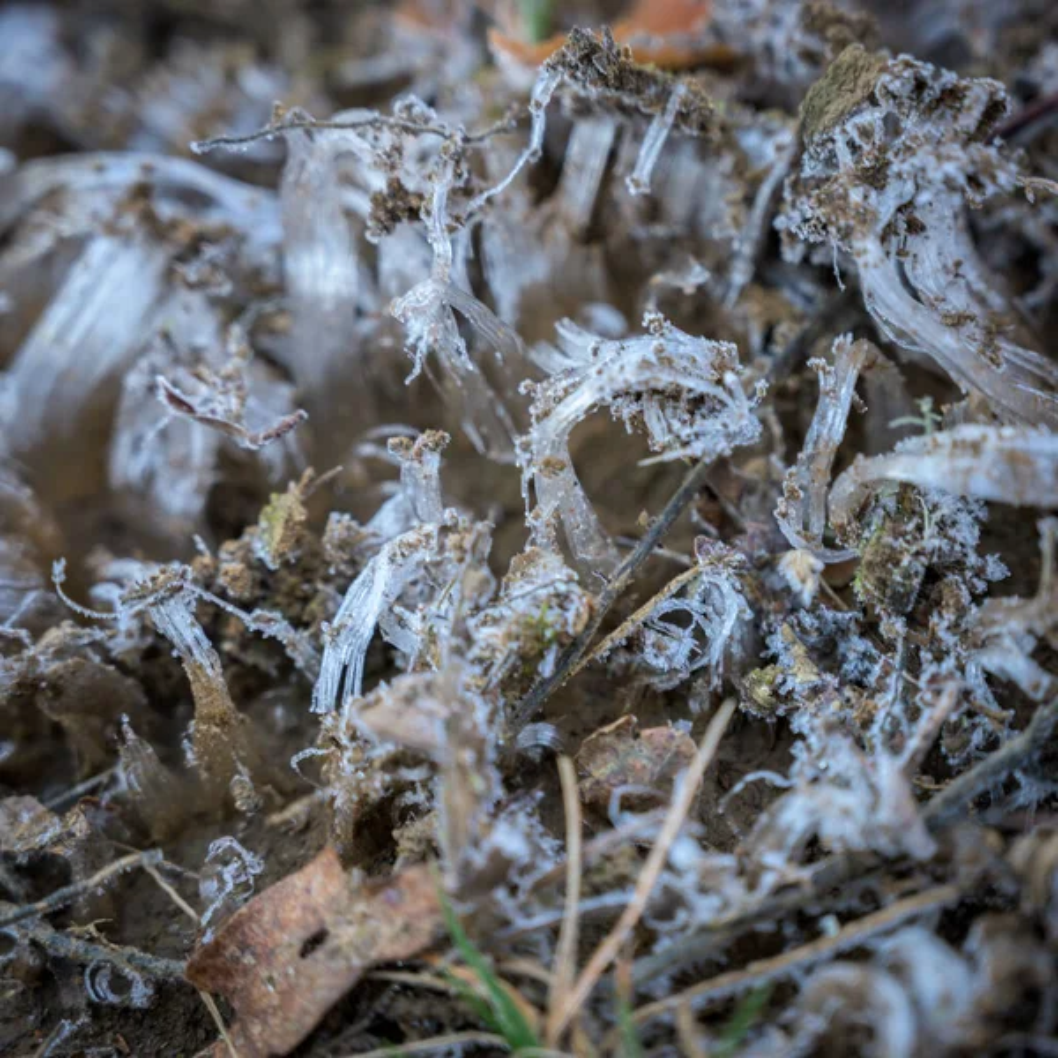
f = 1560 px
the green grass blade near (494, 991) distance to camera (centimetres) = 17.4
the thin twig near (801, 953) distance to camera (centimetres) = 17.4
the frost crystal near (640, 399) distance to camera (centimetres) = 21.2
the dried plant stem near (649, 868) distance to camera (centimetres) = 17.8
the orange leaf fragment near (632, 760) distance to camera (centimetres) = 20.3
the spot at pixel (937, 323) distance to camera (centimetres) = 21.5
